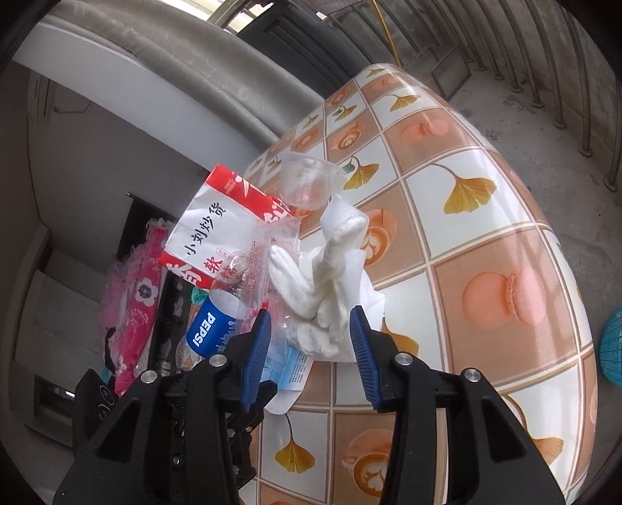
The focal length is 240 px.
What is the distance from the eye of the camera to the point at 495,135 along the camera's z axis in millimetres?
592

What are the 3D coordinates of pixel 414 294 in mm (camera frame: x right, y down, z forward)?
(80, 29, 166)

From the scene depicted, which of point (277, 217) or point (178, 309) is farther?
point (178, 309)

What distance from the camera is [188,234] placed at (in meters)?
0.277

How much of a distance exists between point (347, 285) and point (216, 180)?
19.4cm

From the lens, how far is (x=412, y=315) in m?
0.160

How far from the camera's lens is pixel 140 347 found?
1.547 metres

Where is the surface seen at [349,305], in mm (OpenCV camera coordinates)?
(26, 31, 147)

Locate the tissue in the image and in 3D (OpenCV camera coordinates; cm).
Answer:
(323, 272), at (0.9, 1.0, 14.6)

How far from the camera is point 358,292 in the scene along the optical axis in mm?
148

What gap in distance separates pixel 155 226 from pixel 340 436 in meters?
2.537

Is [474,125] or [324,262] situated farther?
[474,125]

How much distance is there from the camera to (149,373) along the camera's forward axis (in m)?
0.064

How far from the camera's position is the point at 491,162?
15.8 cm

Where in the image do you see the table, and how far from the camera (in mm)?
(486, 241), 137 mm

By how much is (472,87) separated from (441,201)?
3.768ft

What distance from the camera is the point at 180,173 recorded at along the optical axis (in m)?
1.739

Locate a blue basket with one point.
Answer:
(610, 350)

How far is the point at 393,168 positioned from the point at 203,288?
30.1 cm

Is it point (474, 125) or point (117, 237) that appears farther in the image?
point (117, 237)
